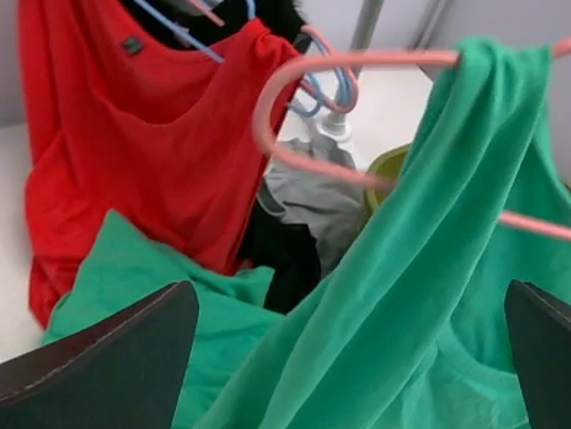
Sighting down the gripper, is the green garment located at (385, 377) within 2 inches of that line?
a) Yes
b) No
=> b
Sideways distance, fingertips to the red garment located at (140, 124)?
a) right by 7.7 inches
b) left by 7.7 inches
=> b
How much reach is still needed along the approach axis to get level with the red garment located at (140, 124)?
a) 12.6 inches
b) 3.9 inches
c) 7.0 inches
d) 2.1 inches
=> a
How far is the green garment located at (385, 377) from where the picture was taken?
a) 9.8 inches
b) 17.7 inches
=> a
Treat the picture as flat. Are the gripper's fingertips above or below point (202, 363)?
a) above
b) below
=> a
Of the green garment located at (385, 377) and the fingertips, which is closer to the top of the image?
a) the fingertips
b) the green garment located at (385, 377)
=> a
